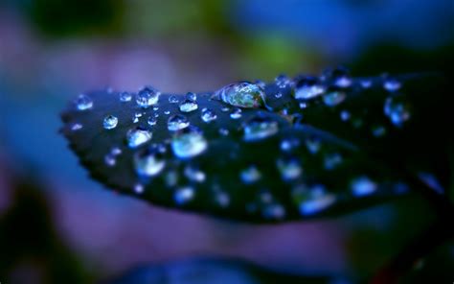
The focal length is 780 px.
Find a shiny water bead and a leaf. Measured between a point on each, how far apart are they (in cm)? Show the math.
Shiny water bead: pixel (242, 95), depth ≈ 9.0 cm
Leaf: pixel (258, 147), depth ≈ 7.8 cm
Offset across the image ≈ 0.6 cm
Depth offset = 9.0 − 7.8 = 1.2 cm
Straight-line distance = √(offset across the image² + depth offset²) = √(0.6² + 1.2²) = 1.3 cm
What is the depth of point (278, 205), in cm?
7.4
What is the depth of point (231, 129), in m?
0.08
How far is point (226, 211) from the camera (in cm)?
7.3
